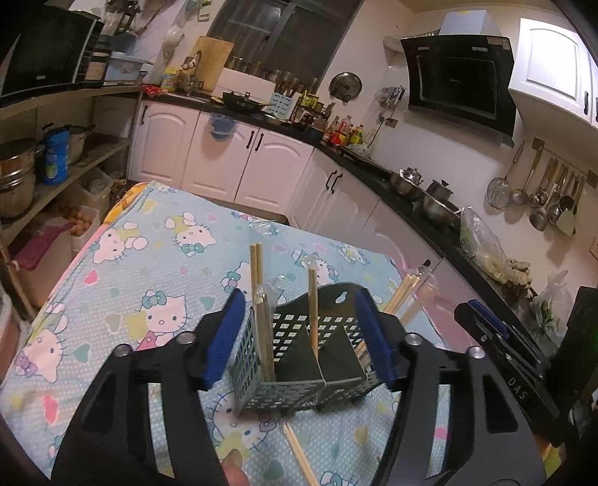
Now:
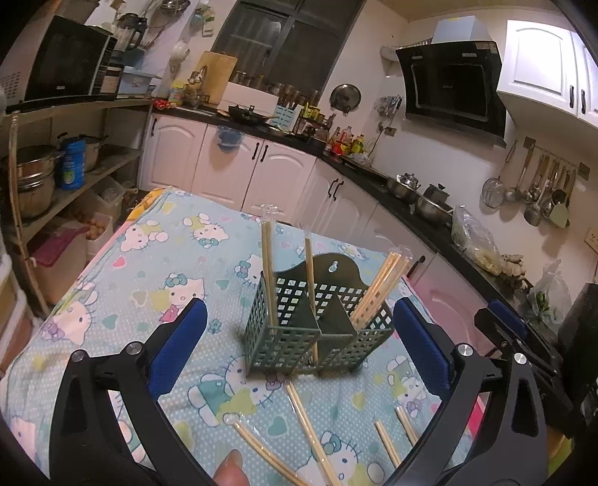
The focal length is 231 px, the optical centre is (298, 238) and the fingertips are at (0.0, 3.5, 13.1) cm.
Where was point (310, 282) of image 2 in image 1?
[313, 319]
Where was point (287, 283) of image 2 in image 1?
[284, 318]
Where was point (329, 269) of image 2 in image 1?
[336, 300]
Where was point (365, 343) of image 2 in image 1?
[374, 379]
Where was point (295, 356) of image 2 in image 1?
[293, 399]
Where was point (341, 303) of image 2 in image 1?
[347, 333]
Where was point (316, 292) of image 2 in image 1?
[318, 326]
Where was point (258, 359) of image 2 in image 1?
[250, 403]
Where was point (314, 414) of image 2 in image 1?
[313, 455]
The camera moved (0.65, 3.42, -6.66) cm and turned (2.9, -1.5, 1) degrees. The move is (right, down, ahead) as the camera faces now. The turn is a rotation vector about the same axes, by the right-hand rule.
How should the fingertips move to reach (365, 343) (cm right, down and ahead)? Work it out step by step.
In image 1: (374, 379)
Lens distortion: too large to triangulate
Depth by eye: about 27.6 cm
Right of the camera: about 8.9 cm
Down from the camera: about 13.9 cm
Offset = (right, down, depth) - fingertips = (8.9, 13.9, 27.6) - (0.0, 3.5, 13.1) = (8.9, 10.4, 14.5) cm
Between the fingers? no
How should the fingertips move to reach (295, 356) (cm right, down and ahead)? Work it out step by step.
In image 1: (293, 399)
Lens distortion: too large to triangulate
Depth by eye: about 25.5 cm
Right of the camera: about -0.3 cm
Down from the camera: about 14.3 cm
Offset = (right, down, depth) - fingertips = (-0.3, 14.3, 25.5) - (0.0, 3.5, 13.1) = (-0.3, 10.8, 12.4) cm
Between the fingers? no
